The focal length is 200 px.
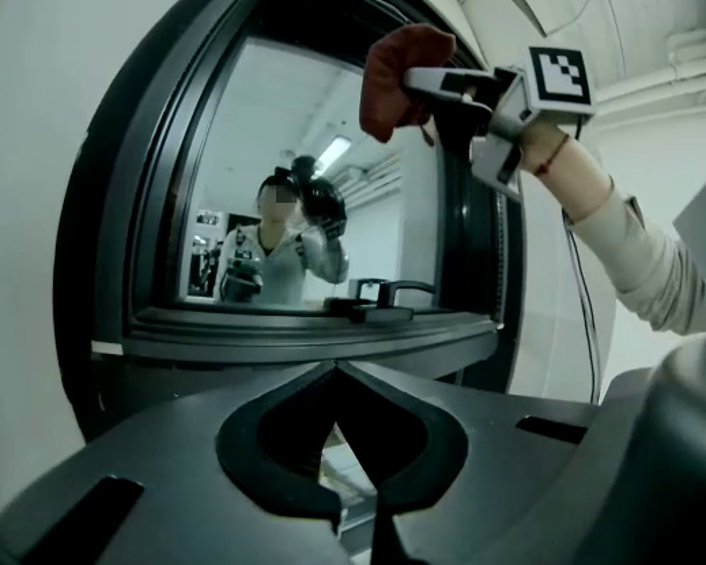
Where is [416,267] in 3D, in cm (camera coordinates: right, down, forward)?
(22.9, -5.1, 72.7)

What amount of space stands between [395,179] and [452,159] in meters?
2.263

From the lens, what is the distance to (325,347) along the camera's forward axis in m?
0.216

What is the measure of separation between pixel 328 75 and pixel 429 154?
157.7 cm

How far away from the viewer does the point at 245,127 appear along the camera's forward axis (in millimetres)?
1859

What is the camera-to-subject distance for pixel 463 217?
540mm

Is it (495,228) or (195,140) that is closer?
(195,140)

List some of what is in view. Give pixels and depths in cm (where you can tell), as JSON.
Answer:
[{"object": "dark window handle", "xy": [384, 293]}, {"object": "cloth", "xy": [393, 78], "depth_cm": 15.5}]

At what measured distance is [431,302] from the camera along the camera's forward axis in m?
0.637

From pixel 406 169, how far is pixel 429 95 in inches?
29.05

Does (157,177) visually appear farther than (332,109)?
No

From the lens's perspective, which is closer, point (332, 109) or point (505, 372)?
point (505, 372)

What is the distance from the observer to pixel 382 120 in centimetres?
18.7

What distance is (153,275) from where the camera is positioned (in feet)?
0.579

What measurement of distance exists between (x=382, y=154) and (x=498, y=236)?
8.525 feet

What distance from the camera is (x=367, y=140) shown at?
7.278 feet

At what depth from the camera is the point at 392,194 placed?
2.791 m

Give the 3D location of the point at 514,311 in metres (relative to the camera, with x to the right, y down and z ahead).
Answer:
(0.405, 0.078, 0.455)
